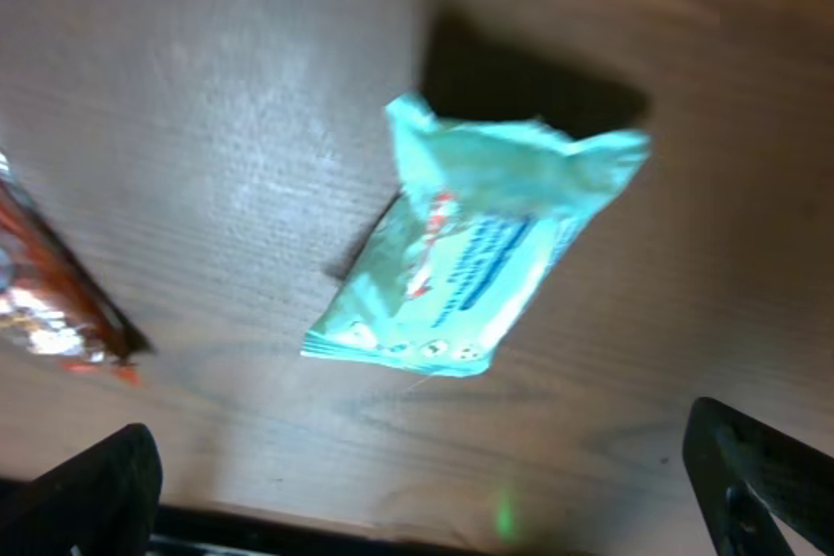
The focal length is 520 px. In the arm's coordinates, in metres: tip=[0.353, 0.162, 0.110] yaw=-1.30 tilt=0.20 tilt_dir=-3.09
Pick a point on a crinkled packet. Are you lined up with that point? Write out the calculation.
Crinkled packet: at (510, 185)
Where the gripper would land: (420, 219)
Gap right in the picture ≈ 0.026 m
Gap up in the picture ≈ 0.011 m
Picture right, in the arm's axes = (cos(yaw), sin(yaw)) = (cos(-1.30), sin(-1.30)) = (0.267, -0.964)
Picture up, in the arm's axes = (-sin(yaw), cos(yaw)) = (0.964, 0.267)
Move = gap right × picture right + gap up × picture up = 0.026 × (0.267, -0.964) + 0.011 × (0.964, 0.267) = (0.018, -0.022) m
Target = tip + move = (0.353, 0.162) + (0.018, -0.022) = (0.371, 0.140) m
Length of the move = √(0.018² + (-0.022)²) = 0.028 m
Lined up (within 0.02 m)? 0.028 ≥ 0.02, so no
